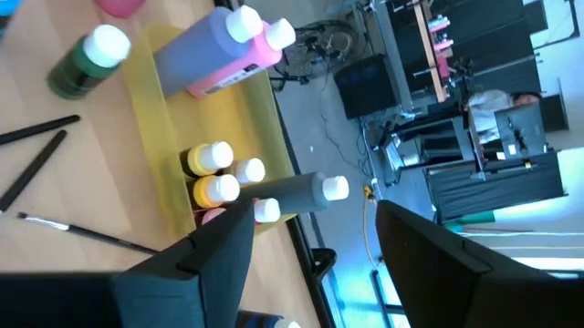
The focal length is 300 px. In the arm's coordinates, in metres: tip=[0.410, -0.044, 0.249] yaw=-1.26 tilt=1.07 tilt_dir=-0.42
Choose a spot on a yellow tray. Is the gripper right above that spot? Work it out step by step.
Yellow tray: pixel (183, 121)
Where the gripper would land: (74, 245)
Offset right in the picture: about 0.089 m
Offset up in the picture: about 0.163 m
Picture right, in the arm's axes = (cos(yaw), sin(yaw)) = (cos(-1.26), sin(-1.26)) = (0.306, -0.952)
Picture up, in the arm's axes = (-sin(yaw), cos(yaw)) = (0.952, 0.306)
Move = offset right * picture right + offset up * picture up = 0.089 * (0.306, -0.952) + 0.163 * (0.952, 0.306) = (0.182, -0.035) m
Goal = tip + move = (0.410, -0.044) + (0.182, -0.035) = (0.592, -0.079) m
Length of the move = sqrt(0.182^2 + (-0.035)^2) = 0.185 m
Lined up (within 0.02 m)? 0.185 >= 0.02, so no
